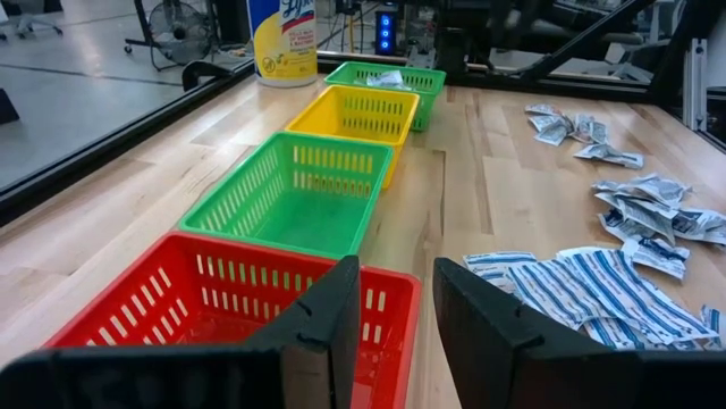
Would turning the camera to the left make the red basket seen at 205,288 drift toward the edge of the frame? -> No.
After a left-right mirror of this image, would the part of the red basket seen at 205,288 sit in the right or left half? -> Right.
